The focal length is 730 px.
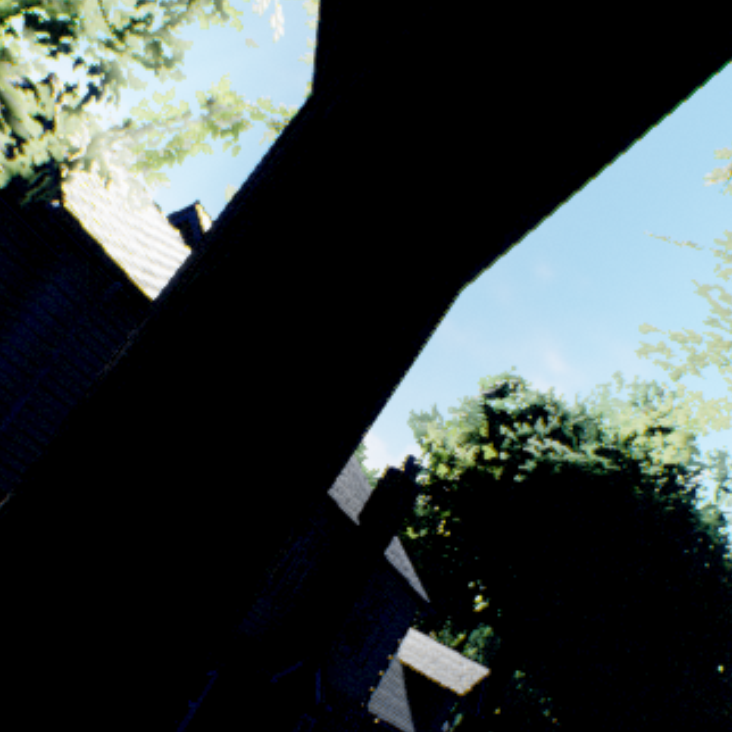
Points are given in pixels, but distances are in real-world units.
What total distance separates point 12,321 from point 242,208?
30.5 ft

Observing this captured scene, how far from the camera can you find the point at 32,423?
9614mm

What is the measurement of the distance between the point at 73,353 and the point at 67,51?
271 inches

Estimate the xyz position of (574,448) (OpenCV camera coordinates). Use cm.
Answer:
(1371, 586, 5059)

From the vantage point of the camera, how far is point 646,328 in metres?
5.69

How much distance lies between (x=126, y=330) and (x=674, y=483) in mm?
44528

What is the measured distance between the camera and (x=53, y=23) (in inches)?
140

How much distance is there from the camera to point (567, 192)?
131 cm

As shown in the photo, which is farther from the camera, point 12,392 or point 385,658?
point 385,658

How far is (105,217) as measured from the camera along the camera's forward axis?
412 inches

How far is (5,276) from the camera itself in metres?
9.48

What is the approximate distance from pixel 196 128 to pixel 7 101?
1.04 m

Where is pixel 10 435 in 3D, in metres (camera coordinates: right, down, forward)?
(-4.85, 0.93, 9.37)

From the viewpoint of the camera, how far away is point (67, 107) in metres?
3.23

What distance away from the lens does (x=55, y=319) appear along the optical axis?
961cm

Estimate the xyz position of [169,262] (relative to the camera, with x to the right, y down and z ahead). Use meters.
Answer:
(-3.42, -1.72, 12.53)

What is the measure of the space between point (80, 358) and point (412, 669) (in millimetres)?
20239

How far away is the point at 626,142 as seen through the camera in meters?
1.32

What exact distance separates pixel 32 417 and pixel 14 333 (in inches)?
47.4
